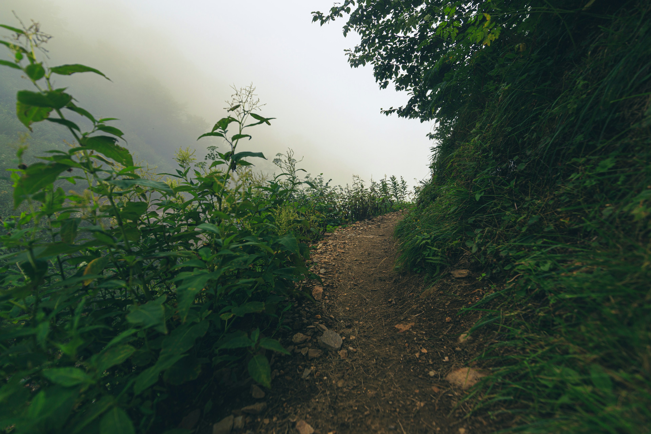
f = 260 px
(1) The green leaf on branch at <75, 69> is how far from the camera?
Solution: 19.0 inches
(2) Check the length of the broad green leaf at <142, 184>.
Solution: 4.9 inches
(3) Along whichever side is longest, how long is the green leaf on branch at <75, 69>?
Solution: 4.5 inches
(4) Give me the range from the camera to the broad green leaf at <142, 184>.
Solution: 19.0 inches
